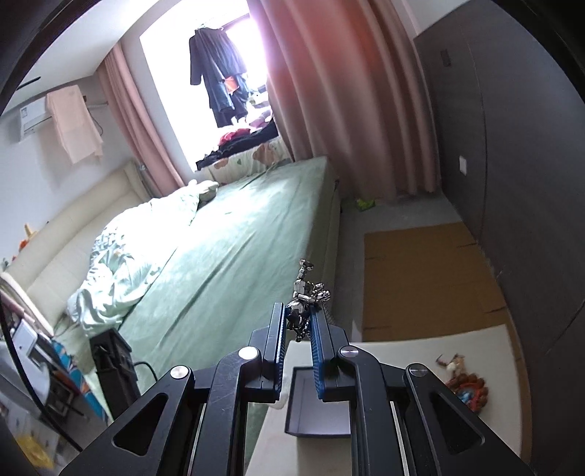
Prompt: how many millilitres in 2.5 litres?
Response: 2500 mL

Prompt: For this image, determine the depth of the white table at <420, 344>. Use a full sentence.
Response: Looking through the camera, the white table at <420, 344> is about 33.3 centimeters away.

Prompt: Please report the distance between the lens and the dark open jewelry box at <311, 406>. Use a full sentence.
Response: The dark open jewelry box at <311, 406> sits 31.0 centimeters from the camera.

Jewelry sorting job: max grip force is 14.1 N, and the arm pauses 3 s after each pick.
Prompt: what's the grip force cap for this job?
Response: 14.1 N

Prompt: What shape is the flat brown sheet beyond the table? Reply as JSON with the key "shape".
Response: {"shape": "rectangular"}

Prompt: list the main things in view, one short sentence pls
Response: There's a gripper, a beaded item, an open box, a white table, a bed, curtains and hanging clothes.

Prompt: What's the range from the camera to the cardboard sheet at <427, 278>? Use a full sentence.
Response: Seen from the camera, the cardboard sheet at <427, 278> lies at a depth of 92.7 centimeters.

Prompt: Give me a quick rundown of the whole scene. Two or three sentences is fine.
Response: The gripper is holding a dark, shiny beaded item above a white table in a bedroom. An open box with dark edges and a small pile of colourful beaded pieces sit on the table. Behind it are a bed with a pale green cover, pink curtains and a bright window with clothes hanging in it.

Prompt: Measure how much further back the green bed at <227, 256> is relative to the spot at pixel <298, 319>. Use a full sentence.
Response: The difference in camera distance, the green bed at <227, 256> minus the spot at pixel <298, 319>, is 68.8 centimeters.

